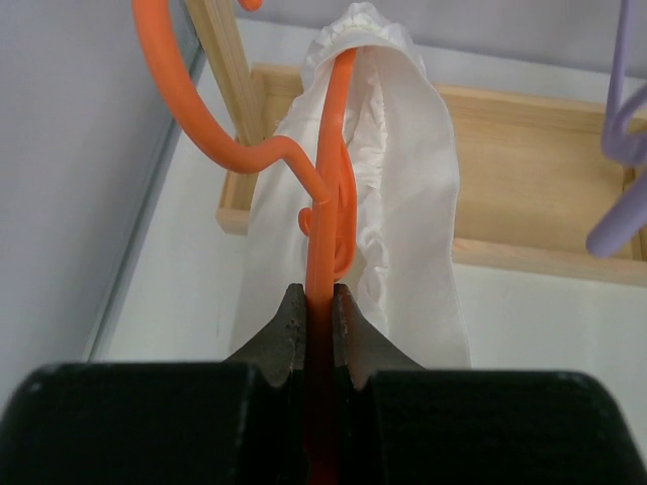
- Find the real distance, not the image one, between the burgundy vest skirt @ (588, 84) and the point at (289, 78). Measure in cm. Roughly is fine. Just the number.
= Not in frame
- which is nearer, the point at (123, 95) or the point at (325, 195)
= point at (325, 195)
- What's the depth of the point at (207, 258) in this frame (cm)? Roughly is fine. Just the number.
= 52
